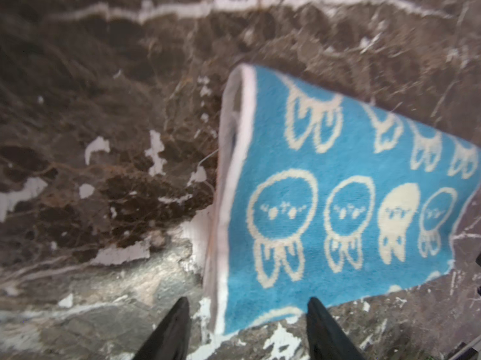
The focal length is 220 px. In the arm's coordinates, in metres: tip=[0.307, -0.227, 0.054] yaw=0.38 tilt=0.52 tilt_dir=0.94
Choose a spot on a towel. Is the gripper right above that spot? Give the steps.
Towel: at (346, 187)
Spot straight below the gripper: (225, 281)
Error right in the picture ≈ 0.090 m
Error up in the picture ≈ 0.038 m
Picture right, in the arm's axes = (cos(yaw), sin(yaw)) = (cos(0.38), sin(0.38)) = (0.929, 0.371)
Picture up, in the arm's axes = (-sin(yaw), cos(yaw)) = (-0.371, 0.929)
Move = error right × picture right + error up × picture up = 0.090 × (0.929, 0.371) + 0.038 × (-0.371, 0.929) = (0.070, 0.069) m
Target = tip + move = (0.307, -0.227) + (0.070, 0.069) = (0.377, -0.158) m
Distance to move = √(0.070² + 0.069²) = 0.098 m
Lined up (within 0.02 m)? 0.098 ≥ 0.02, so no
